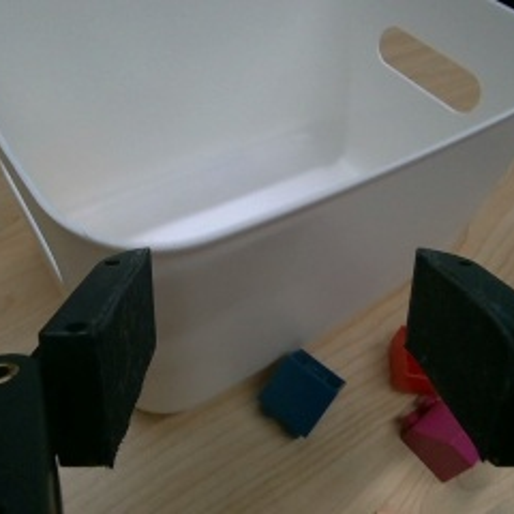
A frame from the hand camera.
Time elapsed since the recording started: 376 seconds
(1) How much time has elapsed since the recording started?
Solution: 376 seconds
(2) For my lab report, what is the width of the dark blue block @ 300,392?
Solution: Looks like 3.1 cm.
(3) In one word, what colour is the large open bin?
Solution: White
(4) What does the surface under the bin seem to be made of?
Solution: Light wood
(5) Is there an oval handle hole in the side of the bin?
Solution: Yes, there is
